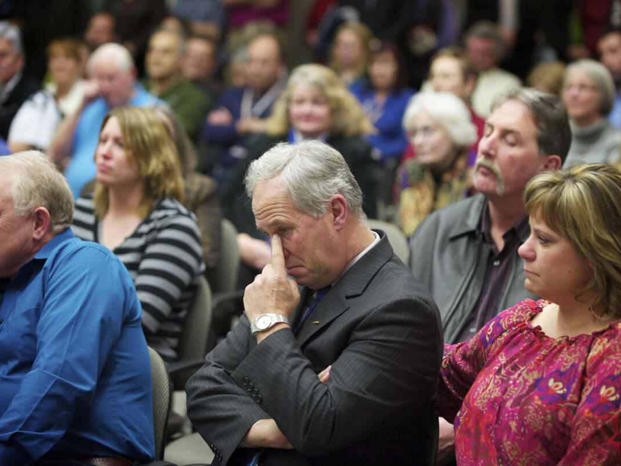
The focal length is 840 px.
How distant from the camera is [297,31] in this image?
812 centimetres

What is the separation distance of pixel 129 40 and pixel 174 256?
4.85m

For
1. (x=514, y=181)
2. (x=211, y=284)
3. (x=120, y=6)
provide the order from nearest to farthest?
(x=514, y=181) → (x=211, y=284) → (x=120, y=6)

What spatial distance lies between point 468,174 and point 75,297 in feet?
8.16

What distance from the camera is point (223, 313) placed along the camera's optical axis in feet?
11.9

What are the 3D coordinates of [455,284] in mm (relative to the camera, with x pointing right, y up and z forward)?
(479, -169, 2757)

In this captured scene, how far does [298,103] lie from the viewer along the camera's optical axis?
4.42 m

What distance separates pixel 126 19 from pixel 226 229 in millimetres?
4186

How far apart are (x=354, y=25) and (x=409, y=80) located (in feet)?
2.28

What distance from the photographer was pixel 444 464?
7.51 feet

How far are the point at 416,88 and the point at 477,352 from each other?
16.8ft

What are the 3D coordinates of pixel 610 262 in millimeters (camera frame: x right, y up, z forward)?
(625, -61, 1729)

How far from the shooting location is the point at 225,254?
3.83 metres

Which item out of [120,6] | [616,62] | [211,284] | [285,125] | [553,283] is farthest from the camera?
[120,6]

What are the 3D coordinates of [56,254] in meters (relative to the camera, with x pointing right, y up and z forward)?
(-0.69, -0.06, 2.28)

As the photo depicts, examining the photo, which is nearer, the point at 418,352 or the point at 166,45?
the point at 418,352

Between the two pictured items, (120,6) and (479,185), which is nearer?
(479,185)

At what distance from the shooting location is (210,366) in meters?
2.10

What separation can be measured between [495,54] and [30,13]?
4125mm

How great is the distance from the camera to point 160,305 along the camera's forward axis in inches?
115

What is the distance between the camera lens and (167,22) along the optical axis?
7.05m

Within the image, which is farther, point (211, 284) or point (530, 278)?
point (211, 284)

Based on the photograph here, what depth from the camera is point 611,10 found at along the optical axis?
22.1 feet
